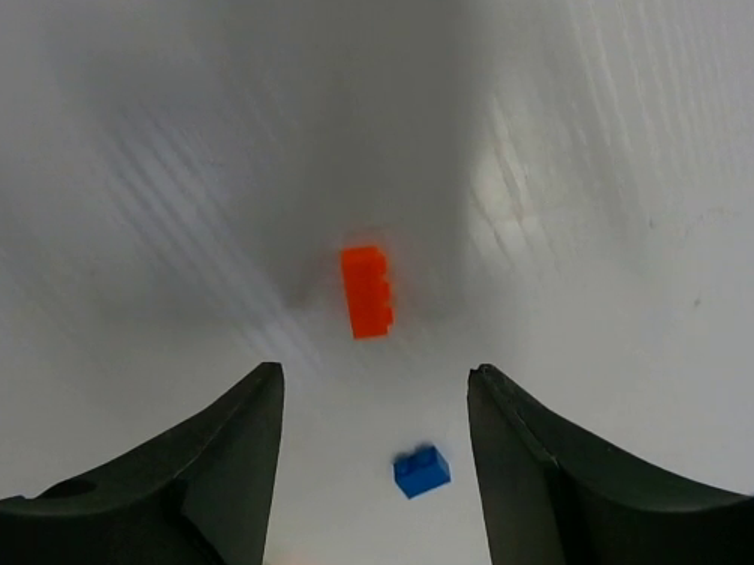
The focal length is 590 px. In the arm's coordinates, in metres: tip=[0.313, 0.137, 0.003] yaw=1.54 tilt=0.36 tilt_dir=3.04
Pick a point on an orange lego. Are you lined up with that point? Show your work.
Orange lego: pixel (362, 262)
Spot straight below the gripper: (372, 342)
Offset right in the picture ≈ -0.003 m
Offset up in the picture ≈ 0.024 m
Picture right, in the arm's axes = (cos(yaw), sin(yaw)) = (cos(1.54), sin(1.54)) = (0.031, 1.000)
Picture up, in the arm's axes = (-sin(yaw), cos(yaw)) = (-1.000, 0.031)
Move = offset right × picture right + offset up × picture up = -0.003 × (0.031, 1.000) + 0.024 × (-1.000, 0.031) = (-0.024, -0.002) m
Goal = tip + move = (0.313, 0.137) + (-0.024, -0.002) = (0.289, 0.135) m
Distance to move = √((-0.024)² + (-0.002)²) = 0.024 m
Lined up (within 0.02 m)? 0.024 ≥ 0.02, so no
